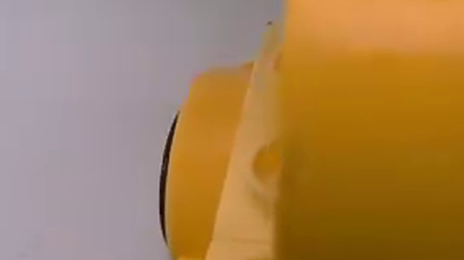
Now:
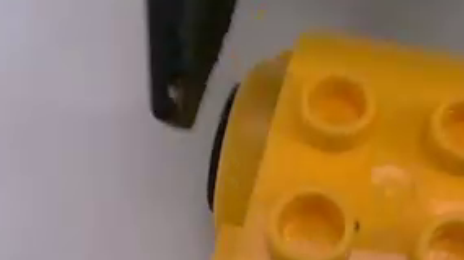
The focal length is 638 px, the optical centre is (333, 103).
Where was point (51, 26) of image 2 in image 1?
out of view
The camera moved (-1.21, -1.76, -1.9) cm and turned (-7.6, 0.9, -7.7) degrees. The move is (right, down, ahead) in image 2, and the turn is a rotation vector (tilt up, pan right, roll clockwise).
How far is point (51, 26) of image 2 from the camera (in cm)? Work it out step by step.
Same point in image 1: out of view, so can't triangulate
Depth: about 16.0 cm
